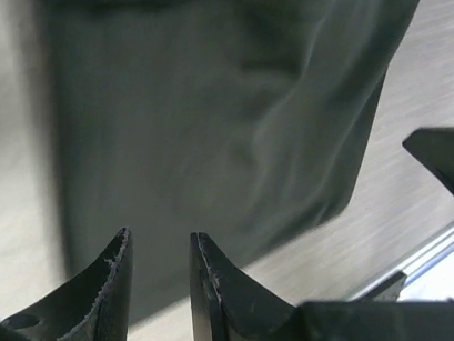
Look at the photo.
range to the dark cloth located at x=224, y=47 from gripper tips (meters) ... 0.102
